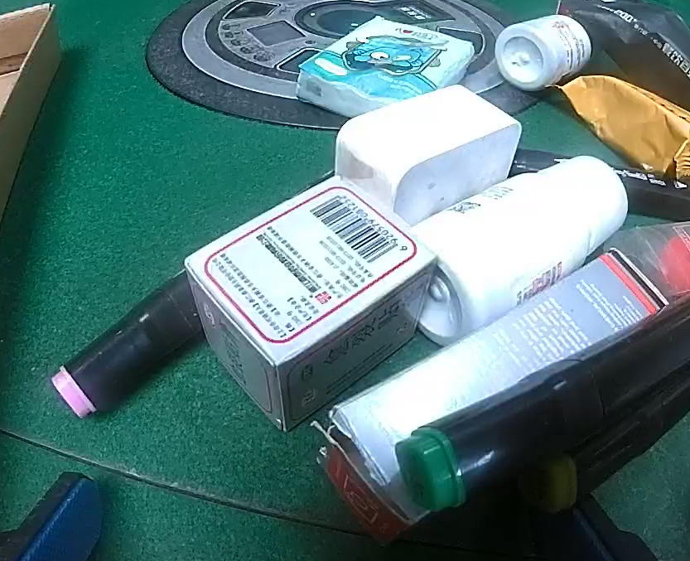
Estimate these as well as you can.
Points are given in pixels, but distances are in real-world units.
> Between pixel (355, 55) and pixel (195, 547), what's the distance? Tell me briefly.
The distance of pixel (355, 55) from pixel (195, 547) is about 19.8 cm.
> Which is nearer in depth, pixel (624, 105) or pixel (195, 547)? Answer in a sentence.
Of pixel (624, 105) and pixel (195, 547), the shallower in depth is pixel (195, 547).
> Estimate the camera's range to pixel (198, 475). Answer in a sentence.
From the viewpoint of this photo, pixel (198, 475) is 11.2 cm away.
